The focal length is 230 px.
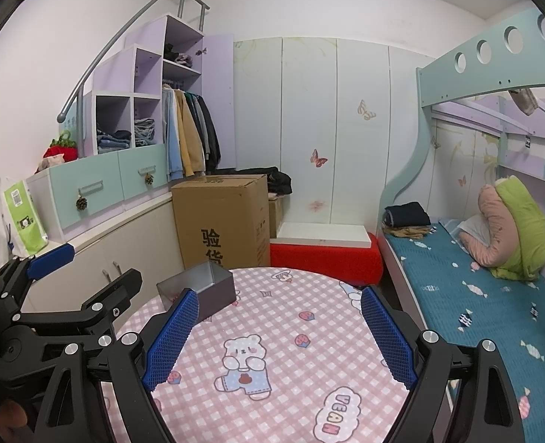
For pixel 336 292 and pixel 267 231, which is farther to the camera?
pixel 267 231

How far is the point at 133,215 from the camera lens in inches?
34.51

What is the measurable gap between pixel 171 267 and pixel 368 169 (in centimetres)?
145.3

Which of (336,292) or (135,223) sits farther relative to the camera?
(135,223)

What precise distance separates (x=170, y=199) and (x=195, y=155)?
0.325 meters

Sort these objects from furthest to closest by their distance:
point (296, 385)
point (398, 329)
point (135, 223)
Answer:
point (135, 223) > point (296, 385) > point (398, 329)

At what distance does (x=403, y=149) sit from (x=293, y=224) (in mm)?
1018

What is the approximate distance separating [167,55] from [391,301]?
7.305 feet

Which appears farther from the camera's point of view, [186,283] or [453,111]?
[453,111]

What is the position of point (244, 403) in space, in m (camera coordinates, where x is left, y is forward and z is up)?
(0.040, 0.246, -0.252)

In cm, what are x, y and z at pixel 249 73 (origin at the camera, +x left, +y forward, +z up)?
(17.5, 145.3, 110.5)

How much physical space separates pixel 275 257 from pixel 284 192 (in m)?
0.440

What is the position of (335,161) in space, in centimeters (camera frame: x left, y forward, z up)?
(-44.8, 157.5, 43.1)

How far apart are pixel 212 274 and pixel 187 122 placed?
1064 mm

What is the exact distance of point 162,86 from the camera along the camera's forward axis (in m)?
1.099

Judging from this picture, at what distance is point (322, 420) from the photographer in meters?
0.213

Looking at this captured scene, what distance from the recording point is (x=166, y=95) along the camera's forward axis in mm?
1092

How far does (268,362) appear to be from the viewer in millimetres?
317

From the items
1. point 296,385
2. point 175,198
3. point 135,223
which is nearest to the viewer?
point 296,385

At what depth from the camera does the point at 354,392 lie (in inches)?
9.74

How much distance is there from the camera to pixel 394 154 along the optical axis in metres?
1.450

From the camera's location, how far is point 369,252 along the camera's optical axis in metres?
1.371

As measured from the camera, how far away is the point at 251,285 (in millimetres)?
522
